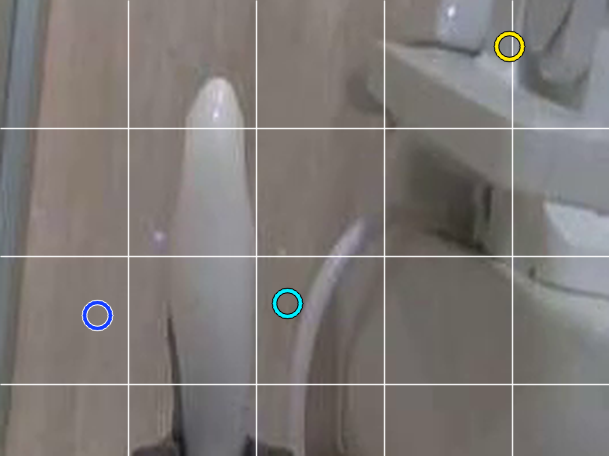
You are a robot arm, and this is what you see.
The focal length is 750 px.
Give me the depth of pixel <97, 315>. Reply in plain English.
82.4cm or so.

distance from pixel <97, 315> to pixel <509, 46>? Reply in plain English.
Close to 48.3cm.

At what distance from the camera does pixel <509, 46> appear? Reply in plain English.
I'd say 59.3cm.

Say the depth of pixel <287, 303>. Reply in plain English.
Approximately 86.8cm.

